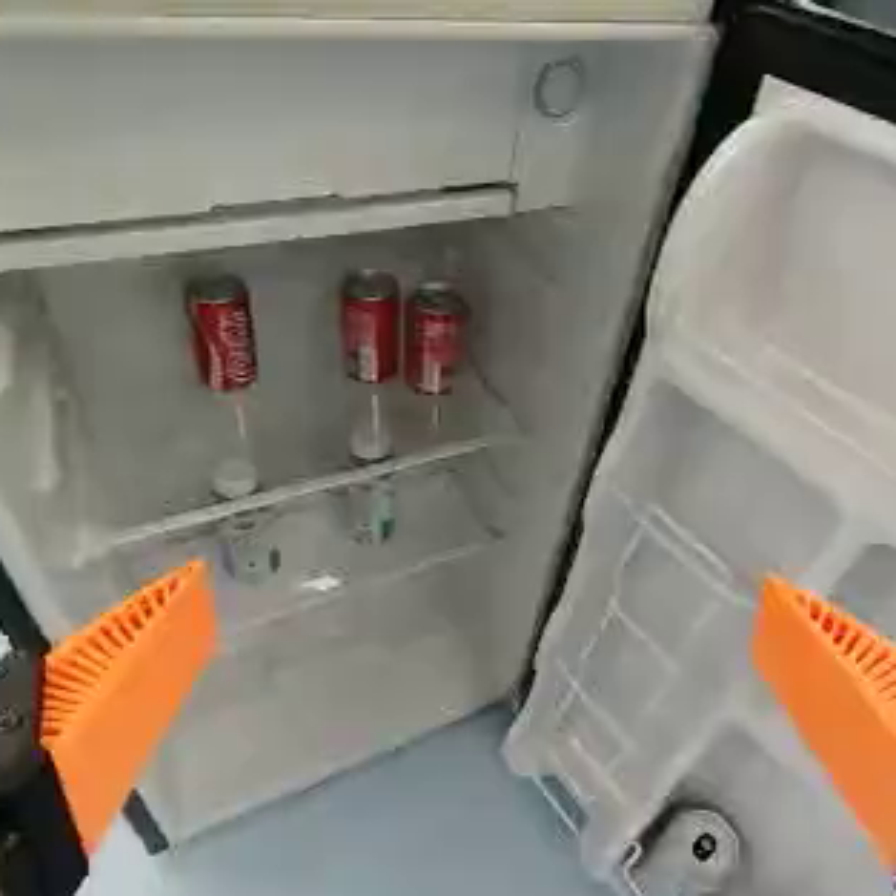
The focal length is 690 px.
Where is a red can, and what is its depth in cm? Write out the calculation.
Position in the image: (221, 327)
Edge pixels: (214, 274), (230, 388)
Size in pixels = sqrt((230 - 214)**2 + (388 - 274)**2) = 115 px
Actual size ~ 10.6 cm
Depth = focal length * actual size / size in pixels = 690 * 10.6 / 115 = 63.6 cm
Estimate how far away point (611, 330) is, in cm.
51.6
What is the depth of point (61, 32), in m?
0.253
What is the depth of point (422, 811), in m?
0.765
